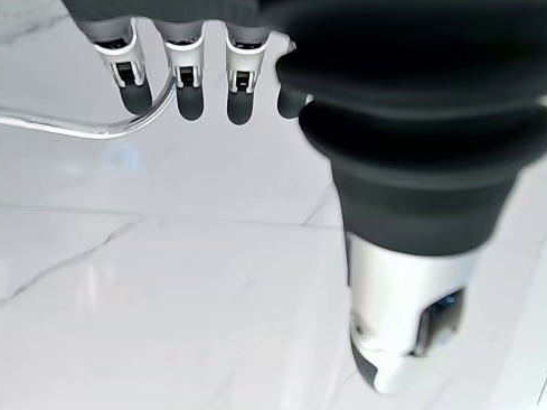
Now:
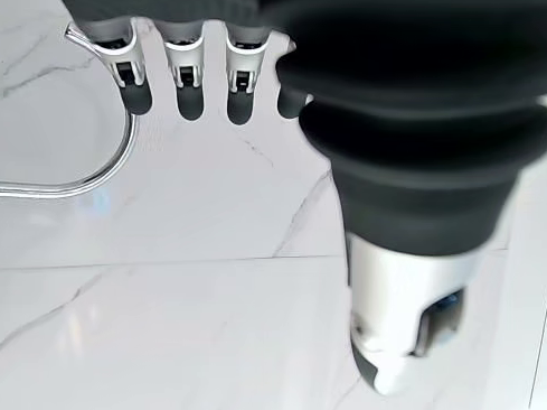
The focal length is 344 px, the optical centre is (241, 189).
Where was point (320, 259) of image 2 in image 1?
hidden
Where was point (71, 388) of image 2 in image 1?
[97, 329]
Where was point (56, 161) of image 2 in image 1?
[97, 102]
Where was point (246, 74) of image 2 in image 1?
on the gripper
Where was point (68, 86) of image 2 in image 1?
hidden
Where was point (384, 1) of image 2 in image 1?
on the gripper
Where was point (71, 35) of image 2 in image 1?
out of view
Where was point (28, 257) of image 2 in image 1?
[65, 197]
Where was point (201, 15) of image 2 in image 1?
on the gripper
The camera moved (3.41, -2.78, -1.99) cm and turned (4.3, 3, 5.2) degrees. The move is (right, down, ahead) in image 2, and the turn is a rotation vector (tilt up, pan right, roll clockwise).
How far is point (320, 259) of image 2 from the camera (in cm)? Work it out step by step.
In image 1: hidden, so can't triangulate
Estimated depth ~ 83.3 cm
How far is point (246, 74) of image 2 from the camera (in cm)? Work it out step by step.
In image 1: it moves with the camera, so can't triangulate
Estimated depth ~ 13.9 cm
